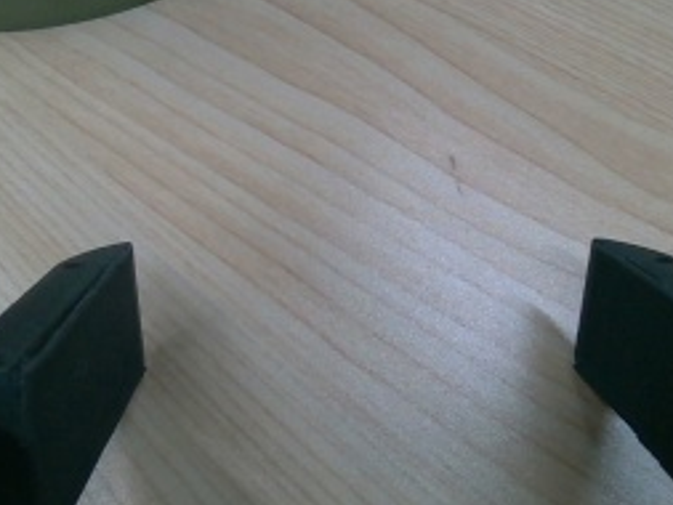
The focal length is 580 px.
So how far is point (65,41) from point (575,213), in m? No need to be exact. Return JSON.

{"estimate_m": 0.12}

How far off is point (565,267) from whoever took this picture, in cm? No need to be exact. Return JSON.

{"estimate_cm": 11}

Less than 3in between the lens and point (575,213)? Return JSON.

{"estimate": false}

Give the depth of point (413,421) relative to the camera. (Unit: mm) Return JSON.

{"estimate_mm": 99}

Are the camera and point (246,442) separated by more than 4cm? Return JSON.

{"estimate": true}

